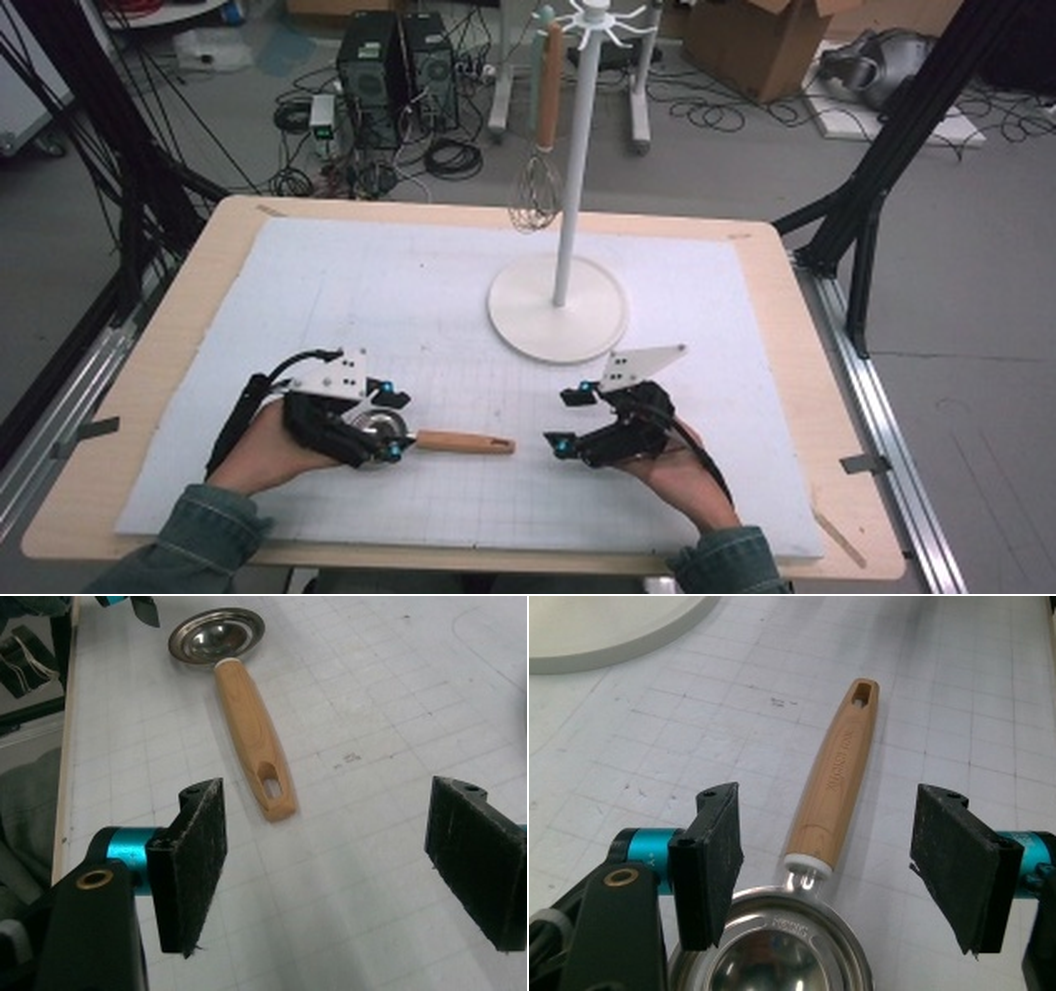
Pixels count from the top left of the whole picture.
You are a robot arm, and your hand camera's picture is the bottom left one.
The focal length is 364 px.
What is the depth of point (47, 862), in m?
0.282
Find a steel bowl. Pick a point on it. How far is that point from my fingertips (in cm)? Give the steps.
Where the fingertips would meet: pixel (319, 811), depth ≈ 11.2 cm
Steel bowl: pixel (215, 635), depth ≈ 27.9 cm
Ahead = object depth − fingertip depth = 27.9 − 11.2 = 16.7 cm
Right of the fingertips ≈ -6.6 cm
Down from the fingertips ≈ -12.6 cm
Straight-line distance = √(ahead² + right² + down²) = √(16.7² + (-6.6)² + (-12.6)²) = 21.9 cm
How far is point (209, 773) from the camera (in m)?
0.208
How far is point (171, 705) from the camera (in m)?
0.251
